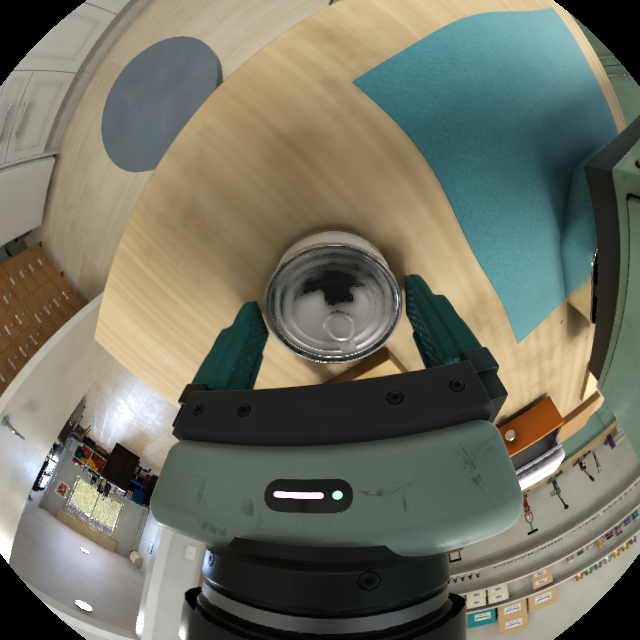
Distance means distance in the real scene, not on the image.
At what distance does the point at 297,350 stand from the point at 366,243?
8.5cm

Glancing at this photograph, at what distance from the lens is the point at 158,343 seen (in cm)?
21.9

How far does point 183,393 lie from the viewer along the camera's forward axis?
0.087 metres

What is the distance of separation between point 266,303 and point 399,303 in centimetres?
8.1

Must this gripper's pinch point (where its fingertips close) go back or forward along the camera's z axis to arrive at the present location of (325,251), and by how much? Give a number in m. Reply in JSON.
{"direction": "back", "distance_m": 0.027}

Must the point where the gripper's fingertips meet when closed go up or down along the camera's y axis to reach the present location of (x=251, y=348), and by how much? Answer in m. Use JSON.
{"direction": "down", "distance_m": 0.026}

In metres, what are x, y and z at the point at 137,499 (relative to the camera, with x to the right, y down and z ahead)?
(-3.828, 3.765, 2.922)

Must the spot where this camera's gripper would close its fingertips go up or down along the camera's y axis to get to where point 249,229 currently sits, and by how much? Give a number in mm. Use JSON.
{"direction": "up", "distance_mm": 54}

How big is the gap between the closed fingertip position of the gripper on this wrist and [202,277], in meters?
0.108

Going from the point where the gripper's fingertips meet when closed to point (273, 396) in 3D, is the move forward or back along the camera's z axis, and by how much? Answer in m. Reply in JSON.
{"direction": "back", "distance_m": 0.085}

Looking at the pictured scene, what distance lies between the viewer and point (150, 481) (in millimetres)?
3596

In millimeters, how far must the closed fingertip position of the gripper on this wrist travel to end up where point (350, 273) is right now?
28

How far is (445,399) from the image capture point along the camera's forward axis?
2.10 inches

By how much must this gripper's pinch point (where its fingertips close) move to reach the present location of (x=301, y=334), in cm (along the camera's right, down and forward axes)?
(-2.0, 1.9, 0.5)

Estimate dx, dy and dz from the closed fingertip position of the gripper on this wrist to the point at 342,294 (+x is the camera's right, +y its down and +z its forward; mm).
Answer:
(5, -6, -13)

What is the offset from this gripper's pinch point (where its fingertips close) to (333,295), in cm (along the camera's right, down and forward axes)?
(0.0, -0.6, -1.2)

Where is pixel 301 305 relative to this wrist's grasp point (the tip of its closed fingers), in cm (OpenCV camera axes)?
(-1.9, 0.0, -0.8)

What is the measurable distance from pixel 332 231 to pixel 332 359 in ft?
0.288

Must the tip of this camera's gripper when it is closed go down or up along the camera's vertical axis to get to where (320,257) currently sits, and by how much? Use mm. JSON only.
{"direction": "up", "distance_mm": 25}

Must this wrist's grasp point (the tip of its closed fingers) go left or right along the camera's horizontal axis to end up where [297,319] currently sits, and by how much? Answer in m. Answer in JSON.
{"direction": "left", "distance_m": 0.022}
